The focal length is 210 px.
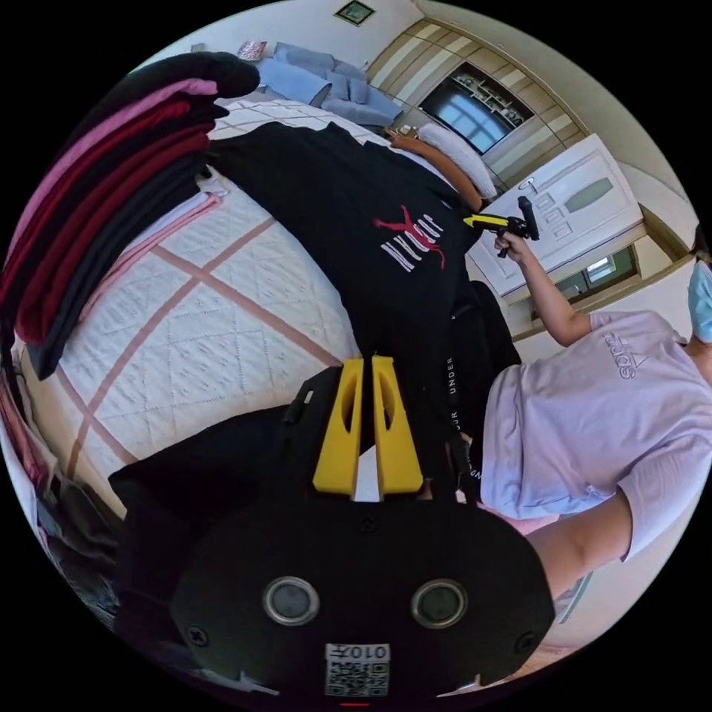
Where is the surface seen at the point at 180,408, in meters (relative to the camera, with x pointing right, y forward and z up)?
(-0.137, 0.122, -0.035)

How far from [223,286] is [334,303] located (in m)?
0.112

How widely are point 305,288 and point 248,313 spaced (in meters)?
0.064

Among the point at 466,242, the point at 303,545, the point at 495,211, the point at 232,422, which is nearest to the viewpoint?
the point at 303,545

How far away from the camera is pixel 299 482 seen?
0.198 feet

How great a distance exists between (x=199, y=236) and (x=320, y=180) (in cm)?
20.3

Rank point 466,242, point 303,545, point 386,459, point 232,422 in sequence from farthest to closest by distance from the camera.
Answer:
point 466,242
point 232,422
point 386,459
point 303,545

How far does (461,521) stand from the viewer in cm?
4.4

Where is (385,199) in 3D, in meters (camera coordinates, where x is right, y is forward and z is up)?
(0.050, 0.316, 0.304)

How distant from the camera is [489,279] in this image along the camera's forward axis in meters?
1.887

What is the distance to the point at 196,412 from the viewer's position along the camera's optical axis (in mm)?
128

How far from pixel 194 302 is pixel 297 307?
3.84 inches

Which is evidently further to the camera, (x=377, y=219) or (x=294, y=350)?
(x=377, y=219)

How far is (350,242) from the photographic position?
0.795 ft

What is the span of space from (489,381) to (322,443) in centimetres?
45.4

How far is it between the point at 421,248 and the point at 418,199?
0.186 meters

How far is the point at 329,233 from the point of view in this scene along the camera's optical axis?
9.05 inches

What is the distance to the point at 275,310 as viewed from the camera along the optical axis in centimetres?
18.0

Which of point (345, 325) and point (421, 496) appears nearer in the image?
point (421, 496)

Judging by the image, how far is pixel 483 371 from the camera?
0.417 metres

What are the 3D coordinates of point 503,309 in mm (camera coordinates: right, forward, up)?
(1610, 1929, 590)

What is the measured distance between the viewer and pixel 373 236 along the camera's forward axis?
0.877ft

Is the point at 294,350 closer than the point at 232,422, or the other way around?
the point at 232,422
